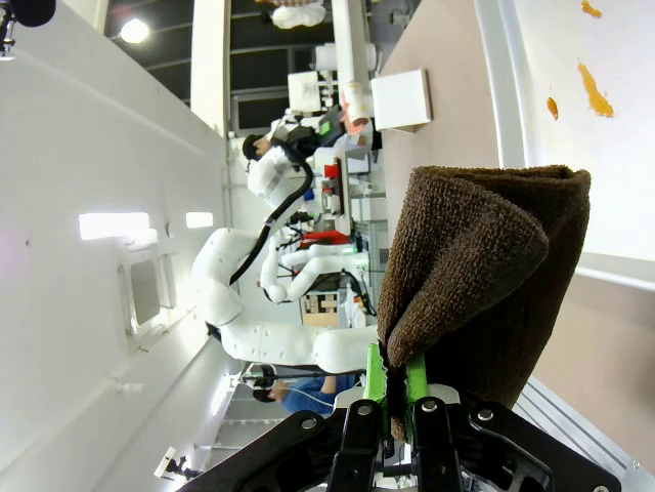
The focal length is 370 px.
> What's the range from the camera to pixel <378, 238>? No need to be exact.
8 ft
> Give the depth of pixel <318, 79> relative to the camera. No need to be exact.
16 ft
> Is the separation between pixel <107, 90> and the camera under 3.2 ft?
nope
